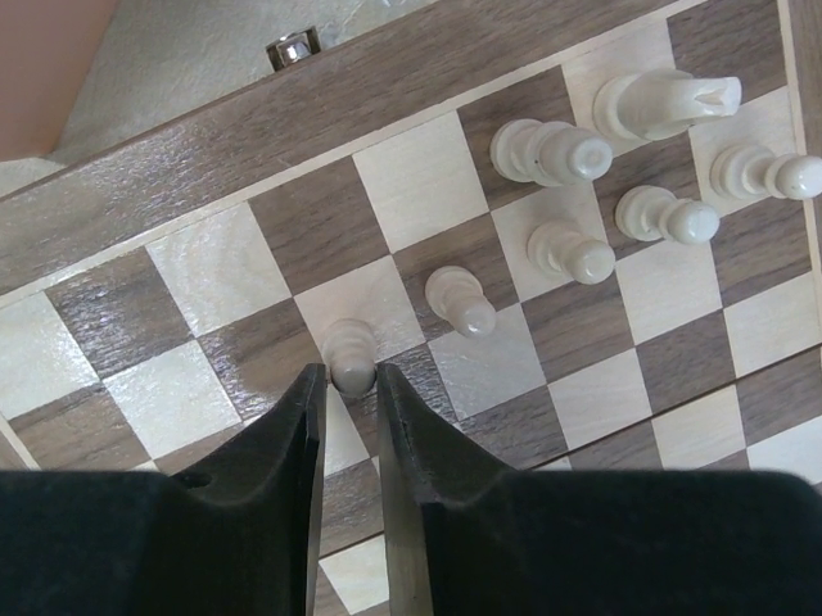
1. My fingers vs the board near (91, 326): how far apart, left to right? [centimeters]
7.3 cm left.
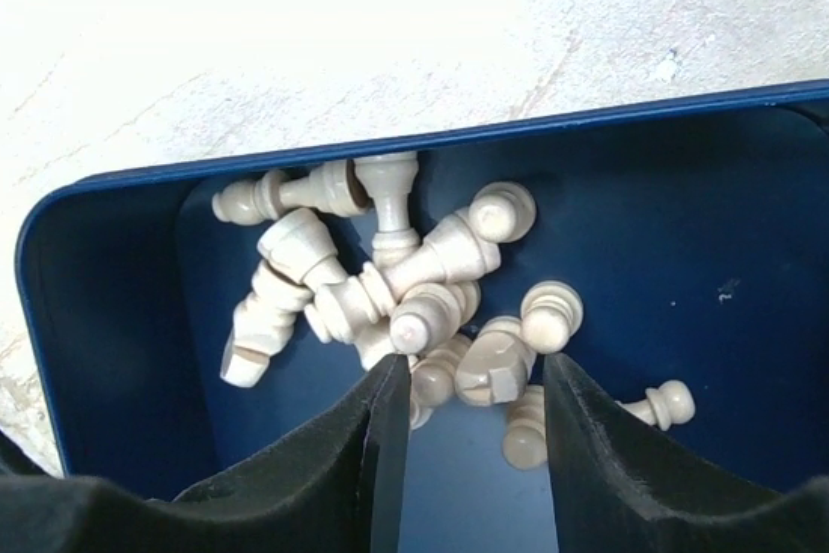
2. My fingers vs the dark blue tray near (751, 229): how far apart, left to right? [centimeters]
6.9 cm right.
